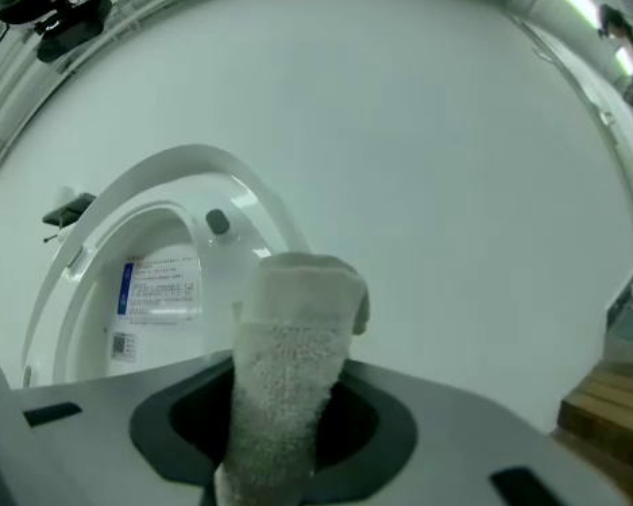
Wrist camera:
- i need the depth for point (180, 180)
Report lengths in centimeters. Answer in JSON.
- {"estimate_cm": 28.1}
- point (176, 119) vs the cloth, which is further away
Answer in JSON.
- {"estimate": "point (176, 119)"}
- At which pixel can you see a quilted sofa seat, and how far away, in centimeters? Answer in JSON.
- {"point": null, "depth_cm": null}
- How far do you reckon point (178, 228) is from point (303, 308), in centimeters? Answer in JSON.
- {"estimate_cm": 25.2}
